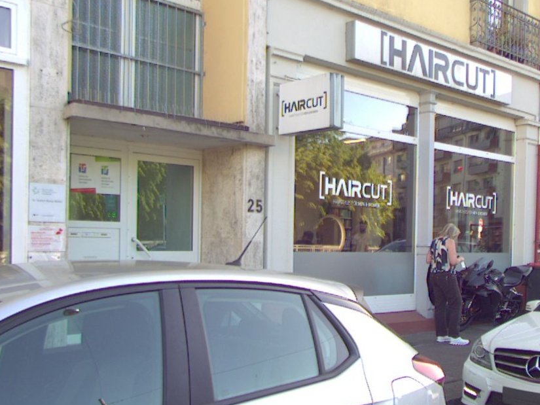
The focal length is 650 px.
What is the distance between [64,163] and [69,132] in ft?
0.98

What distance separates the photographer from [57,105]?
6.27 m

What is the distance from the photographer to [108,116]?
6415 mm

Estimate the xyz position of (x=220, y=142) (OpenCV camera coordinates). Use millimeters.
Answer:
(-602, -706, 8032)

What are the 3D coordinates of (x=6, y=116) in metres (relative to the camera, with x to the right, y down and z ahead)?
(-2.57, -0.80, 6.43)

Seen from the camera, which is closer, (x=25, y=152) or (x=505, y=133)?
(x=25, y=152)

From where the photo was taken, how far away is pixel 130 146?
773 cm

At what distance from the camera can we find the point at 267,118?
8.07m

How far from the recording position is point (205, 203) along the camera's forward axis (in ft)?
27.3

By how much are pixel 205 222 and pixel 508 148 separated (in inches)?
264

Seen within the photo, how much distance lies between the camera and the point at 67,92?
7.22m

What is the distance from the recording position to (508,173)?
483 inches

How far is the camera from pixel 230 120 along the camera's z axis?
798 centimetres

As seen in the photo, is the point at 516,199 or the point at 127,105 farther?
the point at 516,199

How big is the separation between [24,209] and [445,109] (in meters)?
7.09

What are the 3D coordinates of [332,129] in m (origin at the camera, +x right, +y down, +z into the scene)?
(0.87, -0.97, 9.10)

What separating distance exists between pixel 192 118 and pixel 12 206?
81.4 inches

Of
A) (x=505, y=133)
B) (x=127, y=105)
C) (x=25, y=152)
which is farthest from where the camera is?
(x=505, y=133)

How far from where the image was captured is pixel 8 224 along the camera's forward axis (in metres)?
6.12

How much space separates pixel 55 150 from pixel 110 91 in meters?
1.57

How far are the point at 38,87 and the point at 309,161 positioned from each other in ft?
32.3

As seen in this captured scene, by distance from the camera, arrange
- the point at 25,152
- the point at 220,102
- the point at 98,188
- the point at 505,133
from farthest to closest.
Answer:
the point at 505,133 → the point at 220,102 → the point at 98,188 → the point at 25,152
